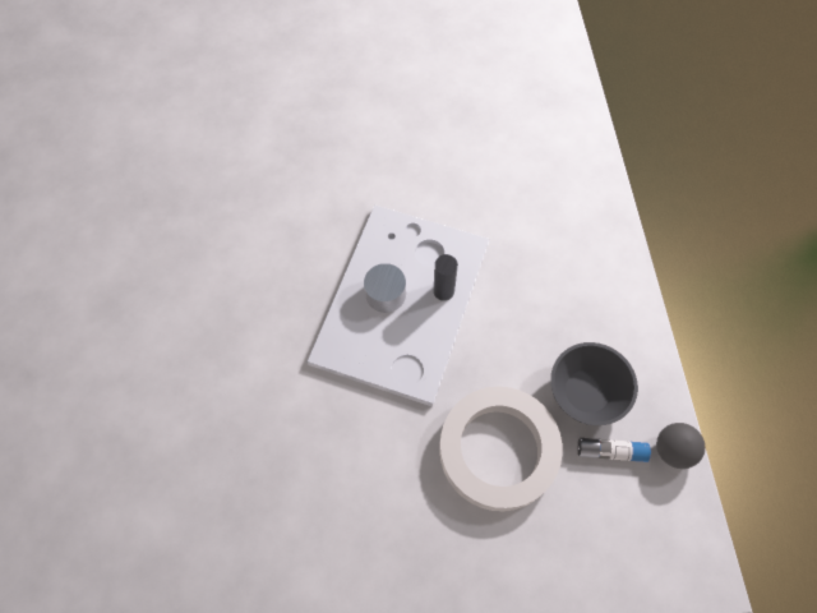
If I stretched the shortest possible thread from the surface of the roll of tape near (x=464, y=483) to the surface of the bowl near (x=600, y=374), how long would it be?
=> 1.1 cm
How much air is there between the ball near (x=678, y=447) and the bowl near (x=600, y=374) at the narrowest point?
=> 3.5 cm
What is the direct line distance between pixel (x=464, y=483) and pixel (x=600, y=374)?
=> 17.9 cm
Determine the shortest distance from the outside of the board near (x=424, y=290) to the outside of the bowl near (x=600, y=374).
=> 10.2 cm
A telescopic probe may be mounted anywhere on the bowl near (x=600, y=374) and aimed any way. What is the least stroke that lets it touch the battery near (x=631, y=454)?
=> 1.5 cm
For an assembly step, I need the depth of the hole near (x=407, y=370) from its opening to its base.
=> 0.3 cm
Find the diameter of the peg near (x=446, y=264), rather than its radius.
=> 2.3 cm
